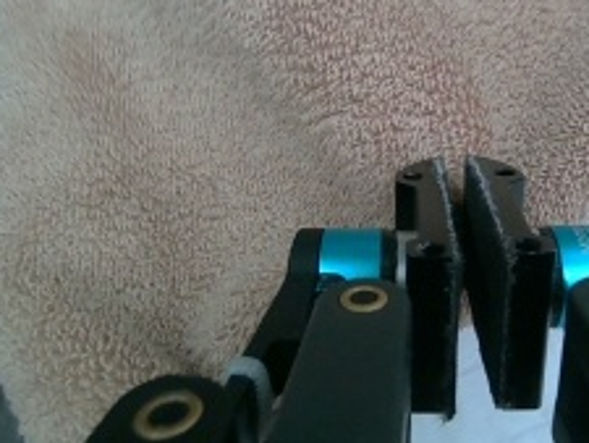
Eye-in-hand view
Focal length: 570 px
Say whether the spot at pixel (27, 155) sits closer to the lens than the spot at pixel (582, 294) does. nope
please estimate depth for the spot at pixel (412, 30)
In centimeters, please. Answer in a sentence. The camera is 13.8 cm from the spot at pixel (412, 30).
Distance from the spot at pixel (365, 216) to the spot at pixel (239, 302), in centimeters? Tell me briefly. About 3.4 cm.
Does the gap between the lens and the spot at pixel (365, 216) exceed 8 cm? yep
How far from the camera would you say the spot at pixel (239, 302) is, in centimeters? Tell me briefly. Maybe 12.9 cm.
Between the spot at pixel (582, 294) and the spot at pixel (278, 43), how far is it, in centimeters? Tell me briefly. Approximately 10.1 cm.
